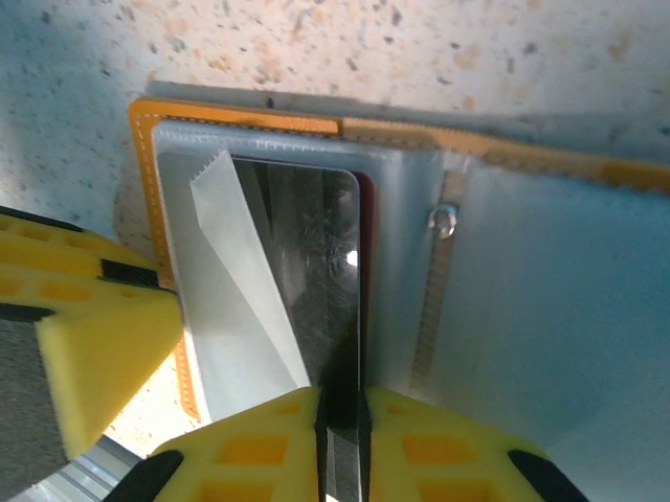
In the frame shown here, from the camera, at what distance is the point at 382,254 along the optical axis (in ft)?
0.252

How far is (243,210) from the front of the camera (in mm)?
86

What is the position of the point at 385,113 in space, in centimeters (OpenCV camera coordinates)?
(0.9, -2.6, 7.5)

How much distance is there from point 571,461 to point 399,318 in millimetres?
44

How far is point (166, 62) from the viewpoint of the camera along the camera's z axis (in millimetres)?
95

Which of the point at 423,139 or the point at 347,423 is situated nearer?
the point at 423,139

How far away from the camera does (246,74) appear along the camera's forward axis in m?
0.086

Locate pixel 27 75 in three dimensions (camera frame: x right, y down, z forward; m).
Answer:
(-0.095, -0.055, 0.125)

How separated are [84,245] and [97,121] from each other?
0.037 m

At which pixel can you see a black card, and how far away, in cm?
(314, 261), 8.2 cm

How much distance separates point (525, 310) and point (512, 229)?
0.049ft

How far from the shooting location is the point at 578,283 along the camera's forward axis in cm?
6.5

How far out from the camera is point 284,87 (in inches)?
3.26

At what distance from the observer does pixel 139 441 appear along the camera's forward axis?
0.197 metres

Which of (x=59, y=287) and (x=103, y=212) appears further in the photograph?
(x=103, y=212)

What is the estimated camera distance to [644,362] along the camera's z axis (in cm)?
6.6

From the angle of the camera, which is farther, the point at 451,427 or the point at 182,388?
the point at 182,388

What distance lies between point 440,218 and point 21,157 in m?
0.154
